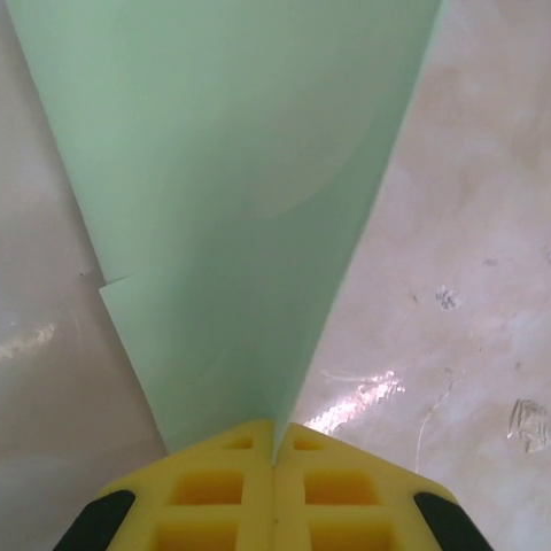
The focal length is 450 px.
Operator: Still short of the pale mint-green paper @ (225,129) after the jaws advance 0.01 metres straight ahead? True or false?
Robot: true
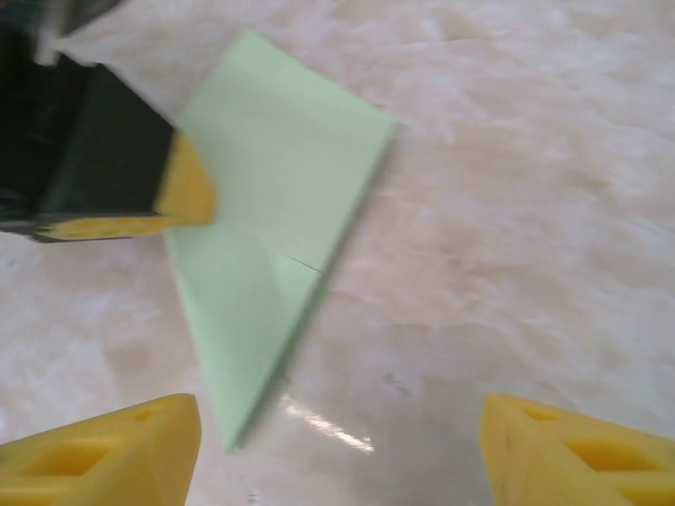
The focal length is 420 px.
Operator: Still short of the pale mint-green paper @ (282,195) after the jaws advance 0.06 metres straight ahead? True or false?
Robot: true
